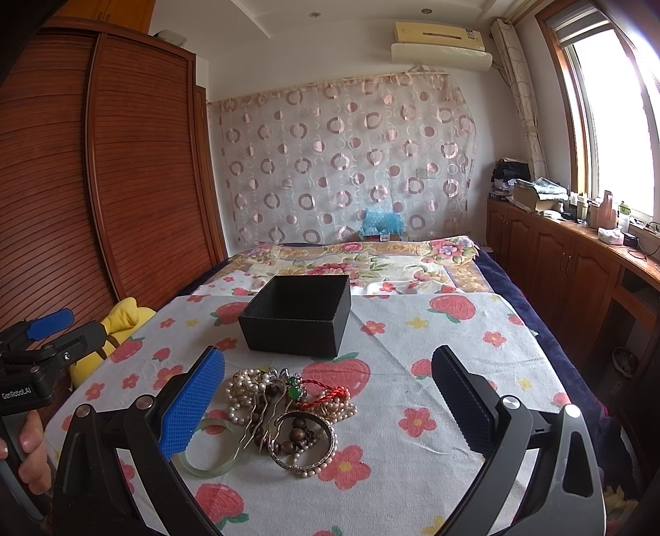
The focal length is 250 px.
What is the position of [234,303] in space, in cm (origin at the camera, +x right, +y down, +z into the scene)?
(-18.5, 5.0, 47.2)

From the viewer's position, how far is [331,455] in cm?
18.1

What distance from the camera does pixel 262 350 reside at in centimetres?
32.9

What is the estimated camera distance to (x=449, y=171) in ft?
5.984

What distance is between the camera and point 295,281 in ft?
1.350

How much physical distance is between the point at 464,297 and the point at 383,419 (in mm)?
277

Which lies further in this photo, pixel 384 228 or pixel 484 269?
pixel 384 228

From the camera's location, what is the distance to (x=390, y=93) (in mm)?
1655

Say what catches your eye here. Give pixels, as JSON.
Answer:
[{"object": "silver bangle", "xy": [300, 445]}, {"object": "red cord", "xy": [329, 396]}]

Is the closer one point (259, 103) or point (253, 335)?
point (253, 335)

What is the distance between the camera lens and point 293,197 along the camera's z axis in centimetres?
215.6

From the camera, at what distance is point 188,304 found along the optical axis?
1.580 feet

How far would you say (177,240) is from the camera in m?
1.113

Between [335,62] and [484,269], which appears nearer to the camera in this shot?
[484,269]

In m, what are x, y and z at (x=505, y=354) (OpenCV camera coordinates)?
(0.226, 0.098, 0.256)

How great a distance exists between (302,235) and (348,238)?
1.394 feet

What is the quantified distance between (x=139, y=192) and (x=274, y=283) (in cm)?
92.1

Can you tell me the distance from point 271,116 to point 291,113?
18.7 cm
